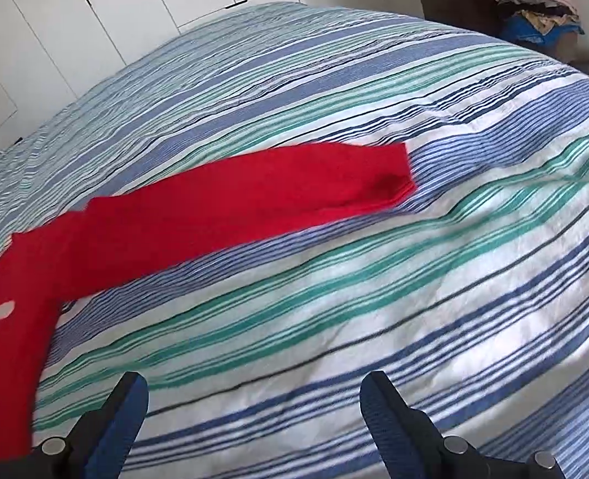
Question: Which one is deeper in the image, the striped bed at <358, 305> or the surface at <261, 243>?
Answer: surface at <261, 243>

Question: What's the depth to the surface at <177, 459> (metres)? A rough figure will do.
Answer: 0.14

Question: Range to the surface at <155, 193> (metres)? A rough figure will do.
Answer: 0.32

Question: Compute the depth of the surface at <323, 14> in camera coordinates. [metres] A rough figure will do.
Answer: 0.75

